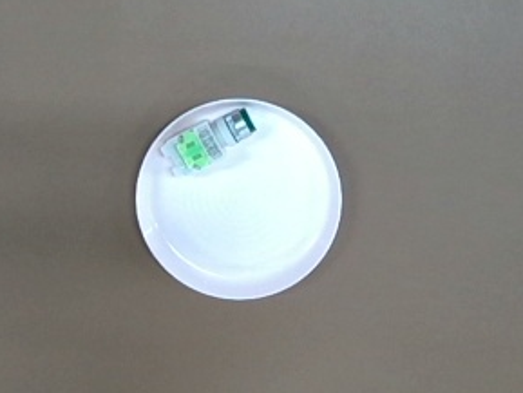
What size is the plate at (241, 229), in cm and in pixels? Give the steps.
Real span ≈ 18.4 cm
Edges: (136, 200), (341, 200)
Apparent span = 341 − 136 = 205 px
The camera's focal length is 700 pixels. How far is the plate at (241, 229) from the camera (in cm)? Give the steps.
Distance = focal length × real span / apparent span = 700 × 18.4 / 205 = 62.8 cm
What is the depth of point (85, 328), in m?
0.678
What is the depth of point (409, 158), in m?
0.633
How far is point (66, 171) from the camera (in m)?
0.650
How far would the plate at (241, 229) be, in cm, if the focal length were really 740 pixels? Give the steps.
Distance = focal length × real span / apparent span = 740 × 18.4 / 205 = 66.4 cm
